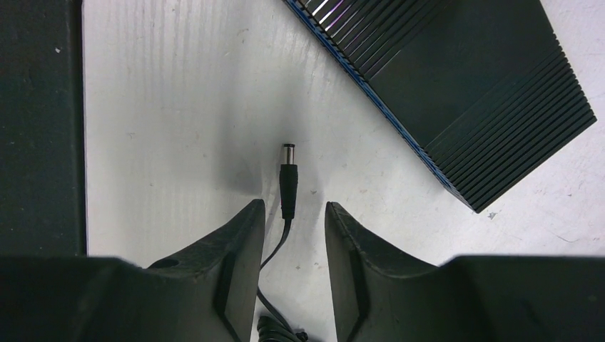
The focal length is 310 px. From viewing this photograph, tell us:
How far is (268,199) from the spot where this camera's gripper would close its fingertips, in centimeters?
1.7

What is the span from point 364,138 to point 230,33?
7.7 centimetres

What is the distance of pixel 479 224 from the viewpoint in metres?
0.189

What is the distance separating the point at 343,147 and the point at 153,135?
0.088m

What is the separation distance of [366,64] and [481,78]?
4.7 centimetres

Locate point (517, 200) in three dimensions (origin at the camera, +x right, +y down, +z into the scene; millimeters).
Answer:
(131, 18, 185)

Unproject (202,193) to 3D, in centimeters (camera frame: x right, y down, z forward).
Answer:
(-4.8, 1.1, 15.3)

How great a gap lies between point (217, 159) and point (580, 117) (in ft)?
0.534

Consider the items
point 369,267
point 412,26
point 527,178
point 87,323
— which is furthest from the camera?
point 527,178

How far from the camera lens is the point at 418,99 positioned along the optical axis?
120mm

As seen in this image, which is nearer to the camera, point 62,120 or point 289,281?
point 62,120

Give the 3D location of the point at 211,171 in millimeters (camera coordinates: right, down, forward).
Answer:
(-43, 0, 149)

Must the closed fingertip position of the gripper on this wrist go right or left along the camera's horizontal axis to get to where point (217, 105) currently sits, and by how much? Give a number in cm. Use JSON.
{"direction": "left", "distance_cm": 3.3}

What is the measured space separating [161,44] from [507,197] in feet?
0.657

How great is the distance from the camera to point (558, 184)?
184mm

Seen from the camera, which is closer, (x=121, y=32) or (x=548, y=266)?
(x=548, y=266)

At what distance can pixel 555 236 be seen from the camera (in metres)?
0.204

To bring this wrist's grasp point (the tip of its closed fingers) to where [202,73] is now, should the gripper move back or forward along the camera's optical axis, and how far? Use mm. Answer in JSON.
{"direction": "back", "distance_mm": 20}

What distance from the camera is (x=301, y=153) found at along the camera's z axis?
0.151 m

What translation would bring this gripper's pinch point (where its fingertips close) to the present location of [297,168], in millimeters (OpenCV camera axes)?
(2, -19, -2)

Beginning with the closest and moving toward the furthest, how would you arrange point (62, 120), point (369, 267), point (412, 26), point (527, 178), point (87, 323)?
1. point (87, 323)
2. point (369, 267)
3. point (412, 26)
4. point (62, 120)
5. point (527, 178)

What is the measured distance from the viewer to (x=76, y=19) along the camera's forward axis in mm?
115

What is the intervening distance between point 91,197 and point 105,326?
0.456ft

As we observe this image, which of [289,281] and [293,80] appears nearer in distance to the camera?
[293,80]

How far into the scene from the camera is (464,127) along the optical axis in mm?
127

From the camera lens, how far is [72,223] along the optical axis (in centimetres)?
15.0

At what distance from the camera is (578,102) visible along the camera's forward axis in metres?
0.130
